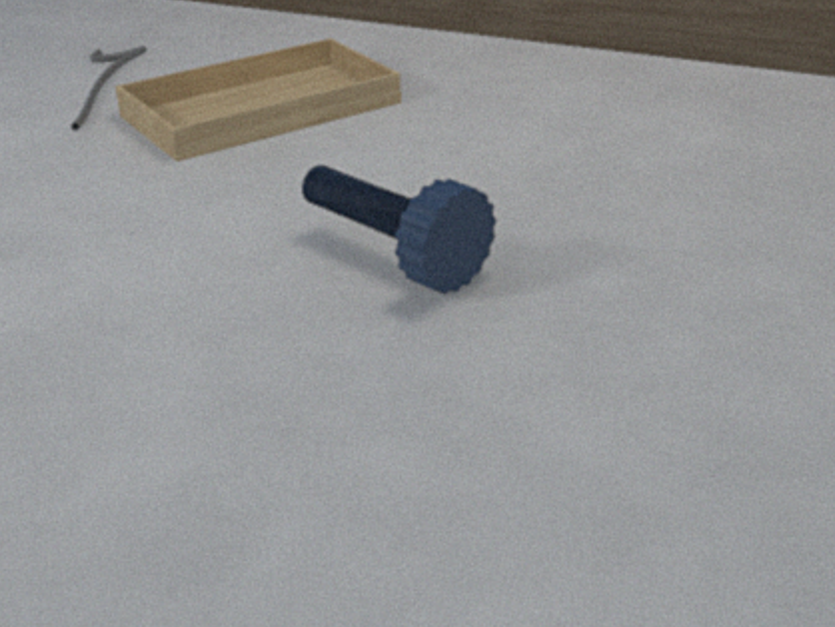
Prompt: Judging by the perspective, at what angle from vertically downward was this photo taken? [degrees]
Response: 59

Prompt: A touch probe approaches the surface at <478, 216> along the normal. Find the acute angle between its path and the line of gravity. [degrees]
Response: 90

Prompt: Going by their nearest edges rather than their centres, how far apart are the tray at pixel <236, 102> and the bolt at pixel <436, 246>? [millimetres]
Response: 114

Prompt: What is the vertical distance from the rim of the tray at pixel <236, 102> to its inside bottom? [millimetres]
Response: 17

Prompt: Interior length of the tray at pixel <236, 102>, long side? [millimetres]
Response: 139

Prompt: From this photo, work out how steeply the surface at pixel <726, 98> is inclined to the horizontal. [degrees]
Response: 0

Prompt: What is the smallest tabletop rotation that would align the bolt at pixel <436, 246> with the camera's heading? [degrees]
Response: 45

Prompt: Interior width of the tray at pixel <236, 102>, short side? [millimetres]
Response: 78

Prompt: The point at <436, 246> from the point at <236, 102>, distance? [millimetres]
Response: 267

